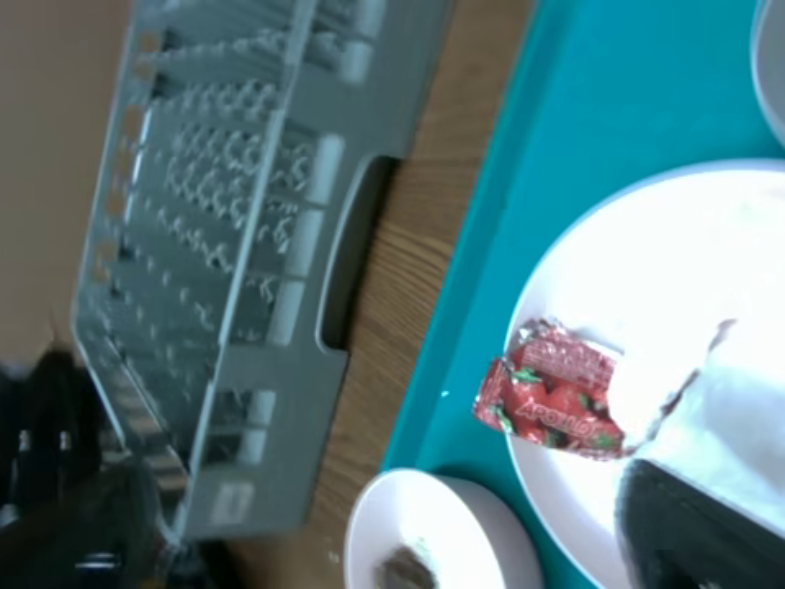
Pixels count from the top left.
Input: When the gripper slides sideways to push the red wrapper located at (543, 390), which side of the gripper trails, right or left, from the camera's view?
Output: left
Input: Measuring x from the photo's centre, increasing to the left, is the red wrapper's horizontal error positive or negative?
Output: negative
